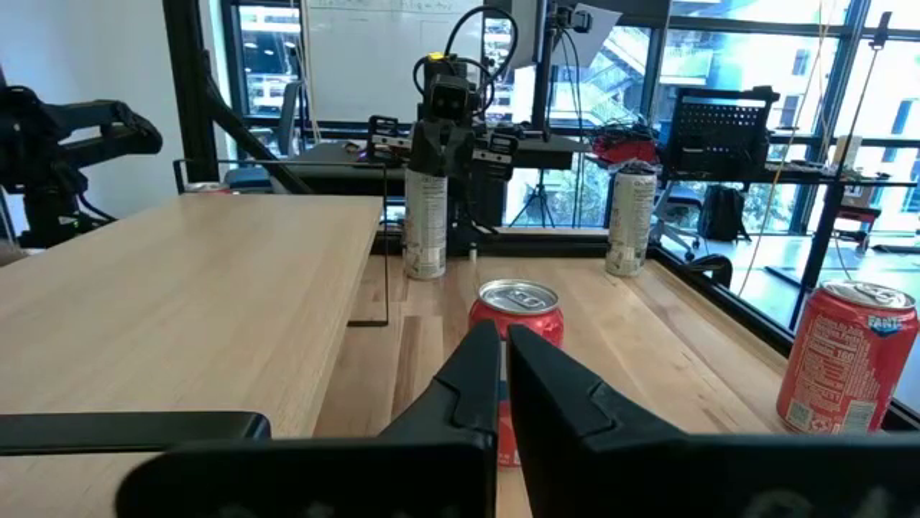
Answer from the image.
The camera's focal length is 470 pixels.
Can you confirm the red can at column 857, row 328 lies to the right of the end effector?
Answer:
Yes
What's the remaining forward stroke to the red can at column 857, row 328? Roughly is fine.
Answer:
Approx. 19 cm
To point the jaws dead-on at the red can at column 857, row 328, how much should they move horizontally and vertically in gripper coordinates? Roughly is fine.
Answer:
26 cm right and 10 cm down
